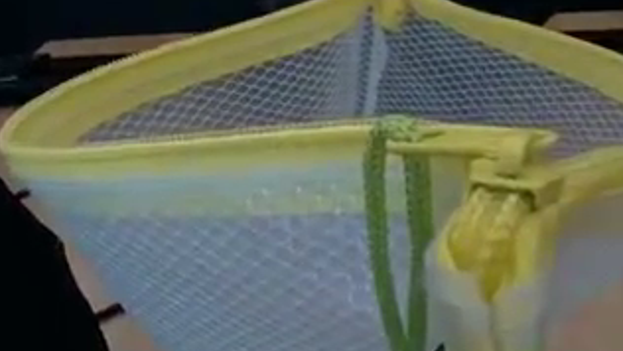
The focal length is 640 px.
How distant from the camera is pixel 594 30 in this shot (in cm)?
66.4

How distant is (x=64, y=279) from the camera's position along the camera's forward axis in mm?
280

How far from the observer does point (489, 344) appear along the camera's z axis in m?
0.08

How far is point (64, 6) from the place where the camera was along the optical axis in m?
1.37

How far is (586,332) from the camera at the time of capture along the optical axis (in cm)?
32.4
